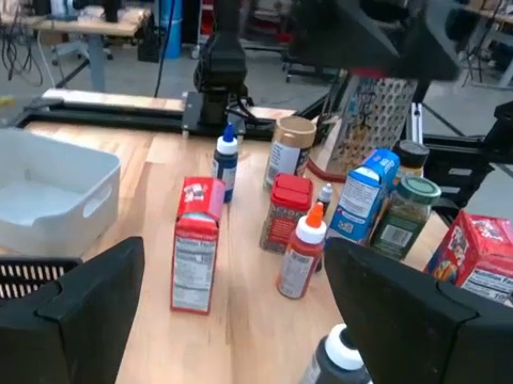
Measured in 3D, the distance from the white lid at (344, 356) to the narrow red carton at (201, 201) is 16 cm.
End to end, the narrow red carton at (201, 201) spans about 14 cm.
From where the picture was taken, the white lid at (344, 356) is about 23 cm away.
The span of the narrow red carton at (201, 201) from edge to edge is 4 cm.
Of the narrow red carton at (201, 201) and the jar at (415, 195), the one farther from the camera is the jar.
